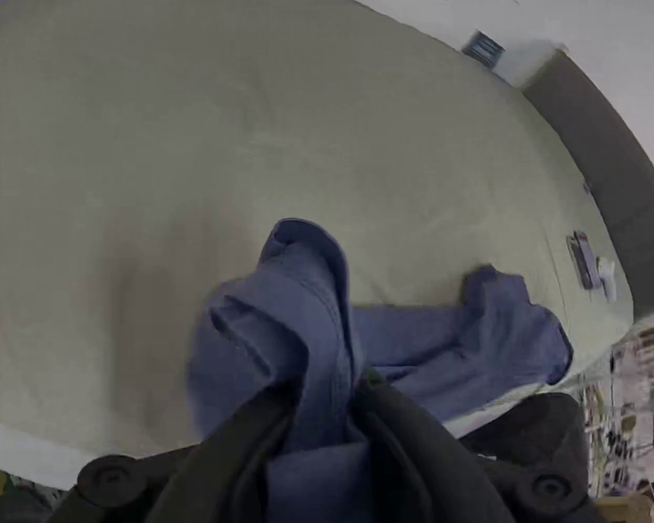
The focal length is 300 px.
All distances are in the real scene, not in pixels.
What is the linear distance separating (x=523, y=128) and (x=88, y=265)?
3.542 ft

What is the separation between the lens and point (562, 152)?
0.792 metres

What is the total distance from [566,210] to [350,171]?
2.245ft

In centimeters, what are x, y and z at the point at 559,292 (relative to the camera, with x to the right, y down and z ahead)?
(46.6, 7.0, 47.6)

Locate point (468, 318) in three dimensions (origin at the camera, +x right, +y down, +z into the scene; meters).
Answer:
(0.169, 0.070, 0.327)

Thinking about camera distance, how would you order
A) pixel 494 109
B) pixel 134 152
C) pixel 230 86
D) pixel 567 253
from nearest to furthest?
1. pixel 134 152
2. pixel 230 86
3. pixel 567 253
4. pixel 494 109

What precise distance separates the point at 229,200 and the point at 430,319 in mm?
246

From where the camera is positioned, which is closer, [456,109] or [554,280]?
[554,280]

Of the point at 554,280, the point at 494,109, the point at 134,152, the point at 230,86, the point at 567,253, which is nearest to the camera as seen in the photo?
the point at 134,152

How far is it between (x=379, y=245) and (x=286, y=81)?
0.933 feet

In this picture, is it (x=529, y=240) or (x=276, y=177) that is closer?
(x=276, y=177)

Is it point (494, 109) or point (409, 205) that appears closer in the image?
point (409, 205)

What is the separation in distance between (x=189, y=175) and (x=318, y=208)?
14.1cm

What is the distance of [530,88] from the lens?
3.197ft

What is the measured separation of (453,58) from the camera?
798mm

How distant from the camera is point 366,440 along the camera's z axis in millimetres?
80

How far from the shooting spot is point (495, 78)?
91.7 centimetres

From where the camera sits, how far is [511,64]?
38.99 inches

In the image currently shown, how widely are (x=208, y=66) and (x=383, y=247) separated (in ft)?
1.157

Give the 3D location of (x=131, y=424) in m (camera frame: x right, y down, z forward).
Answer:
(-0.156, 0.132, 0.182)

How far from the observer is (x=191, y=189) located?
26.9 cm

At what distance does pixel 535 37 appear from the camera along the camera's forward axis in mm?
837

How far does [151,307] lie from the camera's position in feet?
0.718
